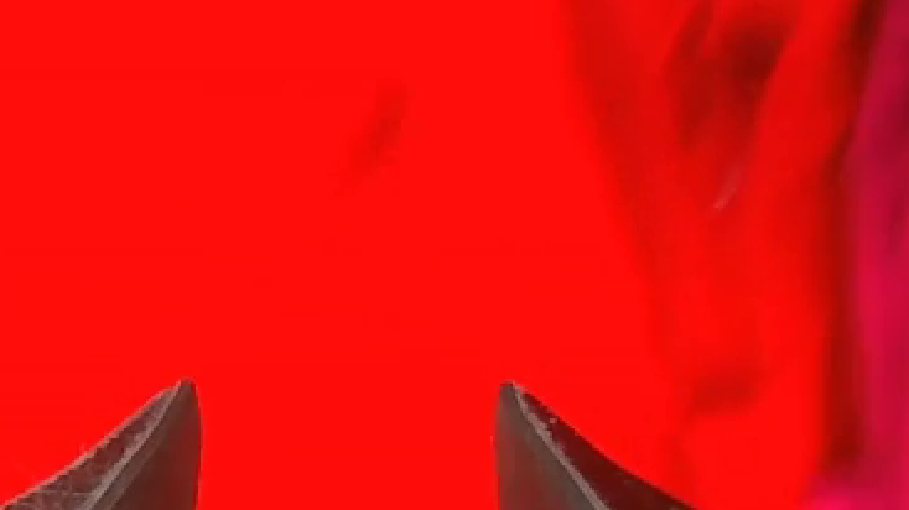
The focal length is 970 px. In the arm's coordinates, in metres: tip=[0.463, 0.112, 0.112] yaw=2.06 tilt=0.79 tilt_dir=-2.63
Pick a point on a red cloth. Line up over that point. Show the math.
Red cloth: at (105, 43)
Spot straight below the gripper: (356, 332)
Gap right in the picture ≈ -0.062 m
Gap up in the picture ≈ 0.071 m
Picture right, in the arm's axes = (cos(yaw), sin(yaw)) = (cos(2.06), sin(2.06)) = (-0.470, 0.883)
Picture up, in the arm's axes = (-sin(yaw), cos(yaw)) = (-0.883, -0.470)
Move = gap right × picture right + gap up × picture up = -0.062 × (-0.470, 0.883) + 0.071 × (-0.883, -0.470) = (-0.034, -0.088) m
Target = tip + move = (0.463, 0.112) + (-0.034, -0.088) = (0.429, 0.024) m
Distance to move = √((-0.034)² + (-0.088)²) = 0.094 m
Lined up already (within 0.02 m)? 0.094 ≥ 0.02, so no
